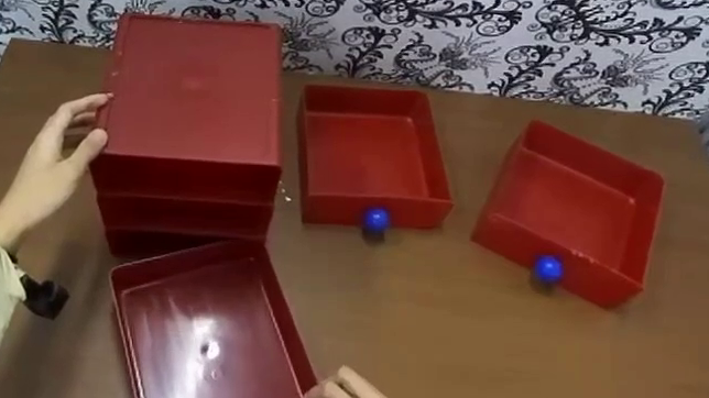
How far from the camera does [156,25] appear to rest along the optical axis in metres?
0.60

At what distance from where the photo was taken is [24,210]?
16.86 inches

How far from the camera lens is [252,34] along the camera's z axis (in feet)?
2.06

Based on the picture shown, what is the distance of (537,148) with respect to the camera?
86.9 centimetres

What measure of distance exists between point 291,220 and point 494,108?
0.39 metres

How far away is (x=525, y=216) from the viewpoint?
2.656ft

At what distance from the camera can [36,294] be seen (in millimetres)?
439

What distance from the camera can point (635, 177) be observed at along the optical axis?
2.963 ft

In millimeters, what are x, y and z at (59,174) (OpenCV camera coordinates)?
(-249, -20, 450)

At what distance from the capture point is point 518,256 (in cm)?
79.9

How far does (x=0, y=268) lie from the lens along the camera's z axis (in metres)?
0.41

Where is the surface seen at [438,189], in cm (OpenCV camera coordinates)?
(11.2, -1.4, 85.5)

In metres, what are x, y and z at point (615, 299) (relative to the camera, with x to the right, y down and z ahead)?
(0.296, 0.116, 0.771)
